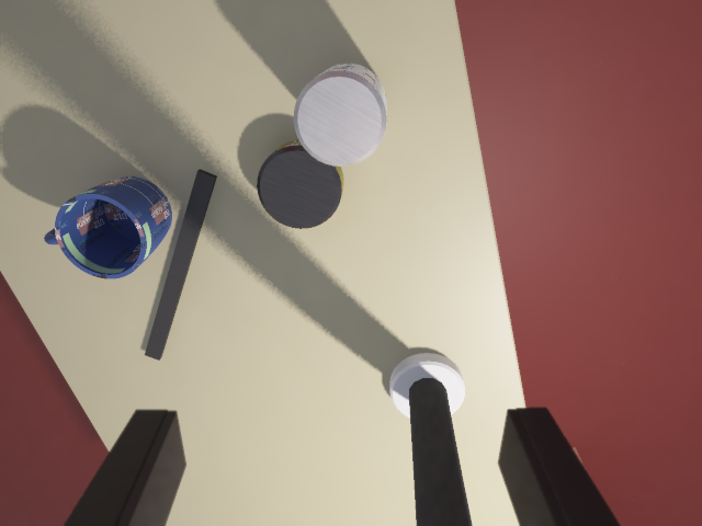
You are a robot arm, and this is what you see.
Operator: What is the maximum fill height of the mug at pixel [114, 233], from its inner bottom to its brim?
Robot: 0.08 metres
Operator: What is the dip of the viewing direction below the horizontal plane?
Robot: 65°
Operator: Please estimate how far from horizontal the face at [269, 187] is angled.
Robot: 0°
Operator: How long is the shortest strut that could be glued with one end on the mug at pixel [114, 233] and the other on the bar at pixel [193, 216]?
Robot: 0.01 metres
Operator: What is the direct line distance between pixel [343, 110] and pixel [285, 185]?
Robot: 0.13 metres
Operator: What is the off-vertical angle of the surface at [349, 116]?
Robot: 90°
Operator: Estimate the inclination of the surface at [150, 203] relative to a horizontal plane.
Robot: 87°
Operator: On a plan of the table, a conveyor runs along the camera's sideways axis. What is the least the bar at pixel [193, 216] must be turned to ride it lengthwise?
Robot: 68°
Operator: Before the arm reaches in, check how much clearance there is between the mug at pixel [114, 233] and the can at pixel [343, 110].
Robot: 0.18 metres
